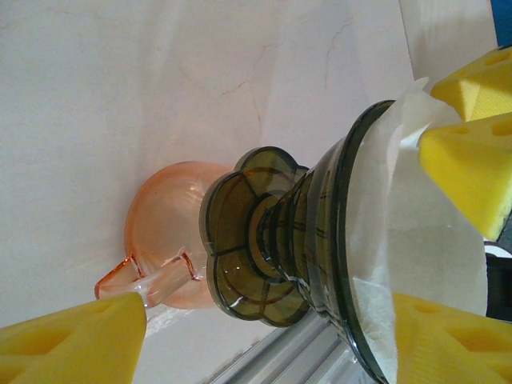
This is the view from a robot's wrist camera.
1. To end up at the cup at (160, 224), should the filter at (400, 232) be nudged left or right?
left
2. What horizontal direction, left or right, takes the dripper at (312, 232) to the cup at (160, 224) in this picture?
left
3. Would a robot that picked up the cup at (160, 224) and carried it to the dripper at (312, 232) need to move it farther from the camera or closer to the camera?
closer
